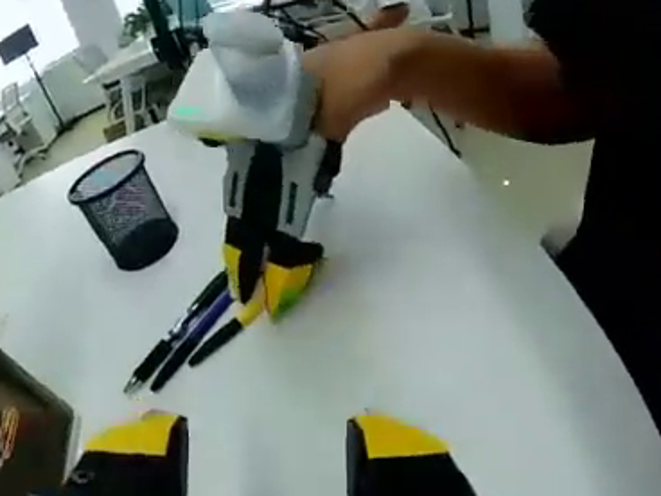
Estimate the camera's range to point column 336, row 130.
A: 2.8 in B: 6.1 in C: 8.9 in D: 4.2 in
C
What is the distance between the camera and point column 315, row 175?
A: 9.1 in B: 17.0 in
A
How far do you reckon point column 63, row 405 is from point column 511, row 493?
A: 1.3 in B: 12.2 in C: 2.7 in D: 5.8 in
B
How far off is point column 554, row 169 from point column 173, row 60?
A: 134.7 in B: 63.6 in
B
Work out how far point column 511, row 493 is from the camera's viewpoint.
A: 3.8 in B: 6.4 in
B
